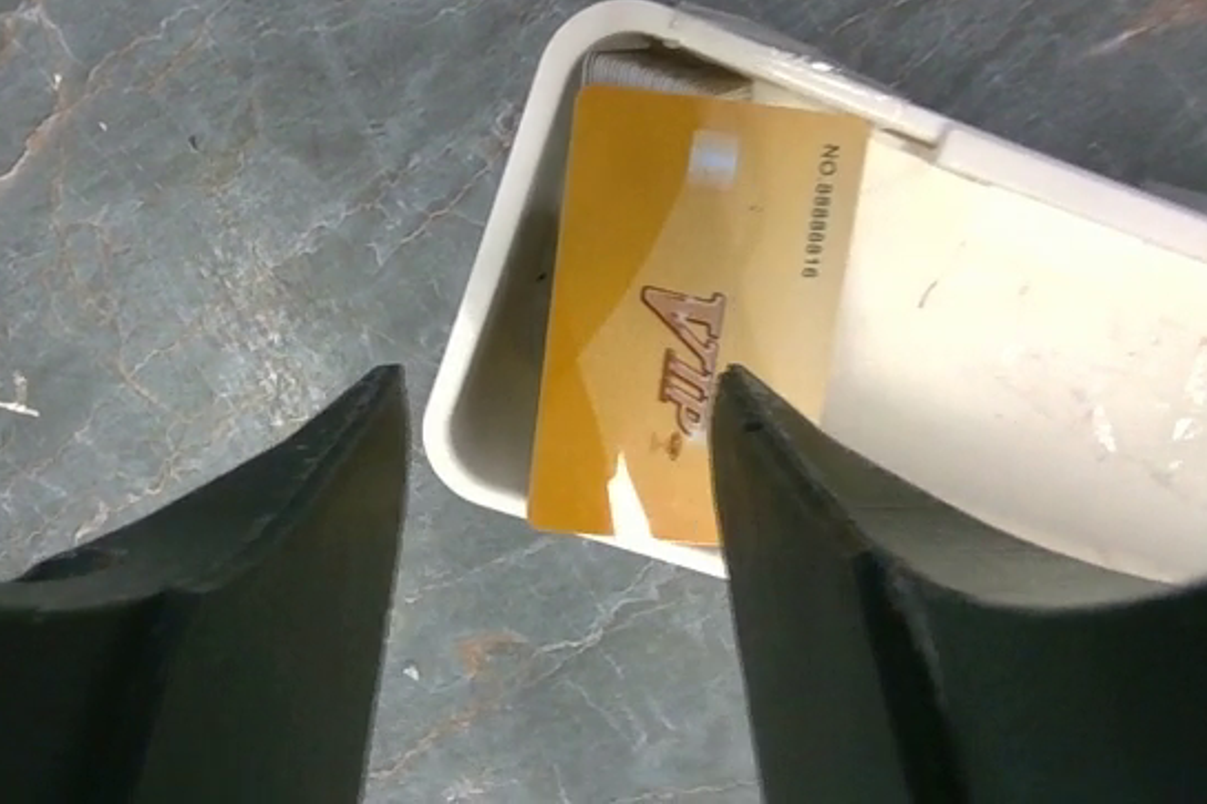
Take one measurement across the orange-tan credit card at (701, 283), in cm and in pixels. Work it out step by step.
Actual span: about 8.4 cm
Endpoints: (670, 539), (724, 100)
Span in pixels = sqrt((724 - 670)^2 + (539 - 100)^2) = 442 px
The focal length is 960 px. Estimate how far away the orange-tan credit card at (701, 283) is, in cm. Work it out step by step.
Depth = focal length * actual span / span in pixels = 960 * 8.4 / 442 = 18.2 cm
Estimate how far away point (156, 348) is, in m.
0.243
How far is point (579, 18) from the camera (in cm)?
16.3
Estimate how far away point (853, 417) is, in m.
0.240
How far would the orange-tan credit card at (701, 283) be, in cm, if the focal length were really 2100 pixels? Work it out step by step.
Depth = focal length * actual span / span in pixels = 2100 * 8.4 / 442 = 39.9 cm
